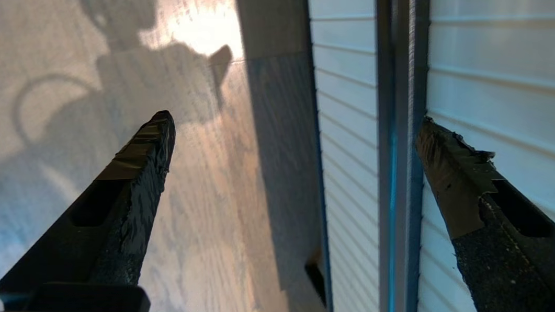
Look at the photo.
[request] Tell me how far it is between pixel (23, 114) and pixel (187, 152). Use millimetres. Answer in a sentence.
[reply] Pixel (187, 152) lies at a distance from pixel (23, 114) of about 184 mm.
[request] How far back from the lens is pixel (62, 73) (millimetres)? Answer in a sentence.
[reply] The distance from the camera to pixel (62, 73) is 359 mm.
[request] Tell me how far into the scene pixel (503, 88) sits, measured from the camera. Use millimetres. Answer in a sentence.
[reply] The estimated depth of pixel (503, 88) from the camera is 126 mm.
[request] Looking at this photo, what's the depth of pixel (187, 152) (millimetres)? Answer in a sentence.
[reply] The photo places pixel (187, 152) at a depth of 428 mm.
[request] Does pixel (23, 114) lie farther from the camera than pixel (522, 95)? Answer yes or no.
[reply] yes
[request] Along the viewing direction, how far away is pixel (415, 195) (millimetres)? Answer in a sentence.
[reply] Pixel (415, 195) has a depth from the camera of 188 mm.
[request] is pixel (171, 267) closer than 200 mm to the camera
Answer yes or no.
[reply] no
